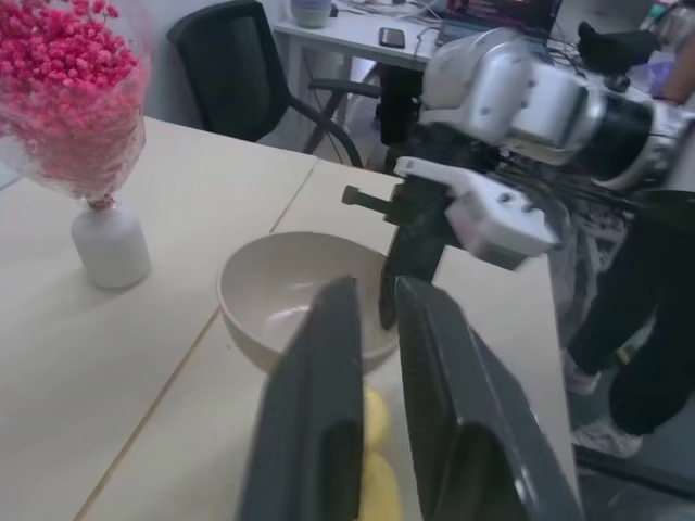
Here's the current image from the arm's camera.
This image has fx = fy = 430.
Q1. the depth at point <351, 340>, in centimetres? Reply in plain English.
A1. The distance between the lens and point <351, 340> is 7.0 cm.

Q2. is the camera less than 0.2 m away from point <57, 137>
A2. no

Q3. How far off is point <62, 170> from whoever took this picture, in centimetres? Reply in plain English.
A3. The distance from the camera to point <62, 170> is 32.7 cm.

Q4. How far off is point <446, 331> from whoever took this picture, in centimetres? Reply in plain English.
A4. In camera coordinates, point <446, 331> has a depth of 7.1 cm.

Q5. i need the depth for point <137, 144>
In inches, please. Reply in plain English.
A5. The distance from the camera to point <137, 144> is 13.3 in.

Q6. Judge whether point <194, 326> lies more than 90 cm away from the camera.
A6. no

